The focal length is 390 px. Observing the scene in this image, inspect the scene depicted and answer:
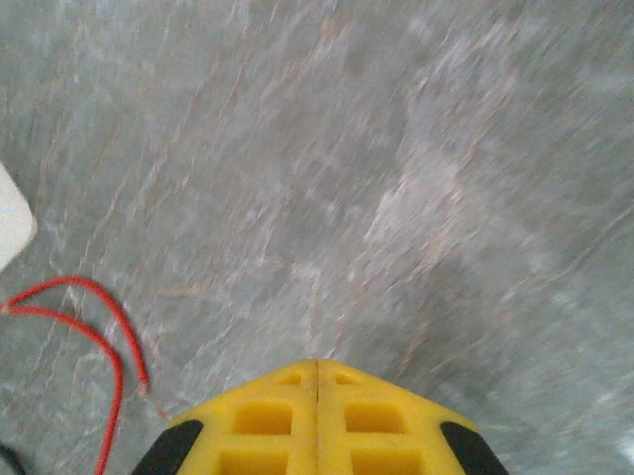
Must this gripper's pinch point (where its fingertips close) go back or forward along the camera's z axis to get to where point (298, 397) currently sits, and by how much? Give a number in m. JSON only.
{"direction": "back", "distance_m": 0.022}

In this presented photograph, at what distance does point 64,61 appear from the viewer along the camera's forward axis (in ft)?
0.66

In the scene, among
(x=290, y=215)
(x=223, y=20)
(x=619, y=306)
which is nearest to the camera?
(x=619, y=306)

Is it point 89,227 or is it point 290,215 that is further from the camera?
point 89,227

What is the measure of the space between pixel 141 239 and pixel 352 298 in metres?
0.10

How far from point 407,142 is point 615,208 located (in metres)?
0.07

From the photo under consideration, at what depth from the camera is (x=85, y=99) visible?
0.19 metres

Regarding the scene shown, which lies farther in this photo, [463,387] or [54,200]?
[54,200]

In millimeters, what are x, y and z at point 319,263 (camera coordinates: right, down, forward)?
(-1, 11, 148)

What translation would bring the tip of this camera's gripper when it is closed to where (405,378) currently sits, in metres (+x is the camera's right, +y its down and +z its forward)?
(0.029, 0.015, 0.041)

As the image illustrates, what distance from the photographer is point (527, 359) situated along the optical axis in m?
0.12

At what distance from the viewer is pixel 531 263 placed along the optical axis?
0.421ft

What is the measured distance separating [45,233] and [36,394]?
0.246ft

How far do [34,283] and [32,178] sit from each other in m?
0.05

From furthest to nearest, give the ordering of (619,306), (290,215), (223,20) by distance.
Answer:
1. (223,20)
2. (290,215)
3. (619,306)

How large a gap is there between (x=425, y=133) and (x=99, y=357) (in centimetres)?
16.7

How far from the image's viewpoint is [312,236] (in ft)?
0.49

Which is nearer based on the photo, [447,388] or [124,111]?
[447,388]

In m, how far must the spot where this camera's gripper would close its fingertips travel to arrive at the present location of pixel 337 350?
0.05

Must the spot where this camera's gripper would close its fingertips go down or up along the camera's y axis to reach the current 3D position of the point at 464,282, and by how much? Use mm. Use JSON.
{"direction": "up", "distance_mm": 19}

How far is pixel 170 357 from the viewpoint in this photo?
0.16 m

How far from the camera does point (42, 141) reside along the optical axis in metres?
0.20

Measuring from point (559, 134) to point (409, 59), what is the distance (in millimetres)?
61

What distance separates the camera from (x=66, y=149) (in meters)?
0.19

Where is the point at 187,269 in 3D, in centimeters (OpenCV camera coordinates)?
(-5.6, 1.5, 16.3)

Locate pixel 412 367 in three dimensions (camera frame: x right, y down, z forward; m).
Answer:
(0.032, 0.046, 0.134)

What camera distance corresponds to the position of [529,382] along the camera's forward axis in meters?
0.12
